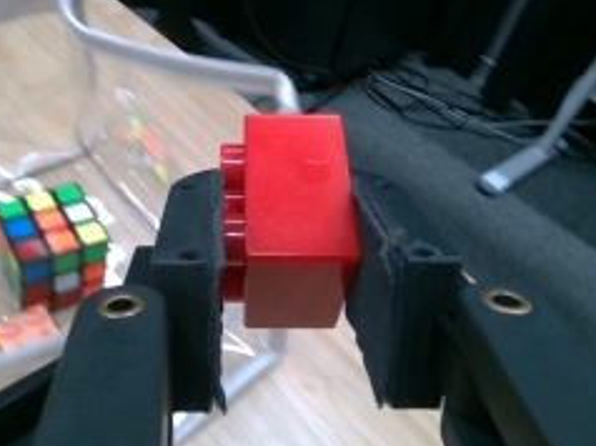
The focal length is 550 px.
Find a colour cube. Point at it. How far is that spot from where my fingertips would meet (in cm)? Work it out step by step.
Where the fingertips would meet: pixel (280, 207), depth ~ 11.2 cm
Colour cube: pixel (51, 234), depth ~ 32.8 cm
Ahead = object depth - fingertip depth = 32.8 - 11.2 = 21.6 cm
Right of the fingertips ~ -12.0 cm
Down from the fingertips ~ 2.9 cm
Total distance = sqrt(ahead**2 + right**2 + down**2) = sqrt(21.6**2 + (-12.0)**2 + 2.9**2) = 24.9 cm
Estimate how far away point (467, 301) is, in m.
0.068
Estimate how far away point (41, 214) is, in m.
0.337
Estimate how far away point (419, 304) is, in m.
0.073
